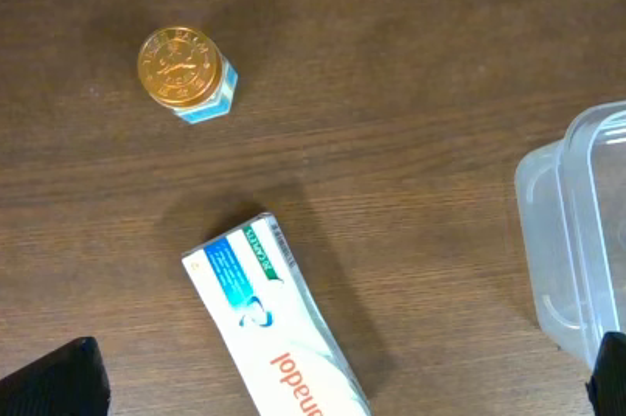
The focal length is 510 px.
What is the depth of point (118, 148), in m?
0.290
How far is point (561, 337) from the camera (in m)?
0.292
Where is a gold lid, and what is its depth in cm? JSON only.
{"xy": [182, 67], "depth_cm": 24.2}
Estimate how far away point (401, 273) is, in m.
0.291
